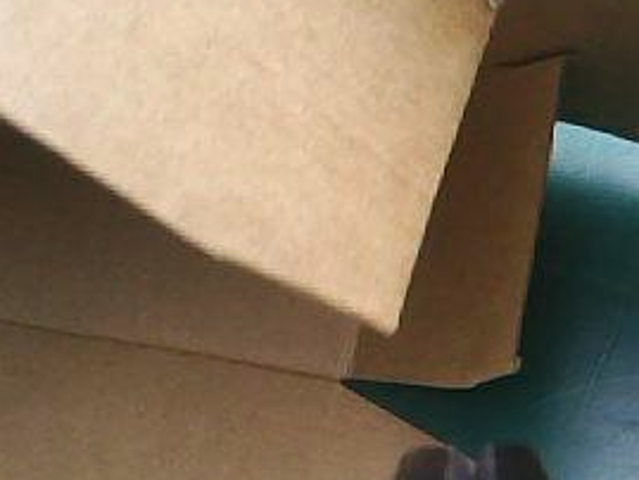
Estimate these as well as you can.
Between the spot at pixel column 578, row 36 and the spot at pixel column 621, row 210, what's closest to the camera? -> the spot at pixel column 578, row 36
Quick one: depth of the spot at pixel column 540, row 245? -> approx. 14.7 inches
In this picture, how far from the camera is the spot at pixel column 17, row 400? -> approx. 15.7 inches
Nearer to camera: the spot at pixel column 336, row 478, or the spot at pixel column 41, row 295? -> the spot at pixel column 336, row 478
Distance from the spot at pixel column 41, row 295 to the spot at pixel column 540, row 245? -> approx. 6.7 inches
